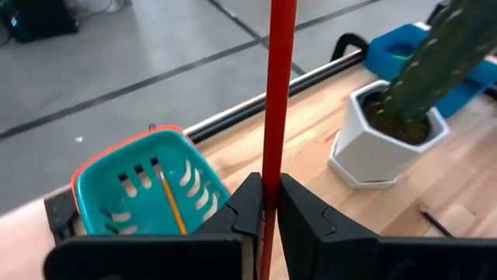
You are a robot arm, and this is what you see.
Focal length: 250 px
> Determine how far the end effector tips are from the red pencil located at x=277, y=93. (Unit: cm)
The red pencil located at x=277, y=93 sits 4.5 centimetres from the gripper's fingertips.
